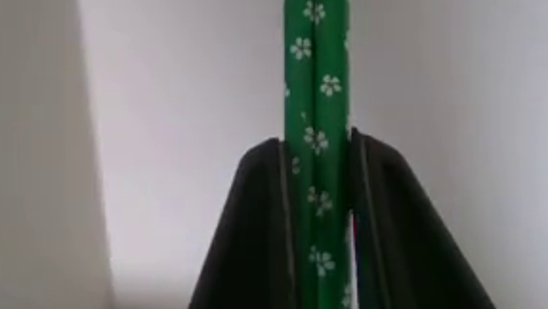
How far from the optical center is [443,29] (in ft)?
0.732

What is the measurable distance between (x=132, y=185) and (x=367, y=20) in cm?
11.6

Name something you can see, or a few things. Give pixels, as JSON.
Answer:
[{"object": "chopsticks", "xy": [316, 58]}]

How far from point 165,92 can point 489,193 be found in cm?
13.4

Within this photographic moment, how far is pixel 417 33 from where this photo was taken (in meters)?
0.224

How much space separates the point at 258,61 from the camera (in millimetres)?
231

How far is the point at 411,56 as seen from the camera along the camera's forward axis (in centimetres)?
22.7

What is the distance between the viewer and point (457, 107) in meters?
0.235

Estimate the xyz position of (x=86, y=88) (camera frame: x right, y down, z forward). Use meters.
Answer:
(-0.071, -0.025, 0.238)

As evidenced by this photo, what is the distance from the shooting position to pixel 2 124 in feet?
0.627

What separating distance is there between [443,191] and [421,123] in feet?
0.103

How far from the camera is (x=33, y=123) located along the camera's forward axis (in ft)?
0.679

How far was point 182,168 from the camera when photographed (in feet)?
0.838

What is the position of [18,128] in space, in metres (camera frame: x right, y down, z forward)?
(-0.082, -0.008, 0.199)

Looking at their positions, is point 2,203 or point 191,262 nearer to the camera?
point 2,203

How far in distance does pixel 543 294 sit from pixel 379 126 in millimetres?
105
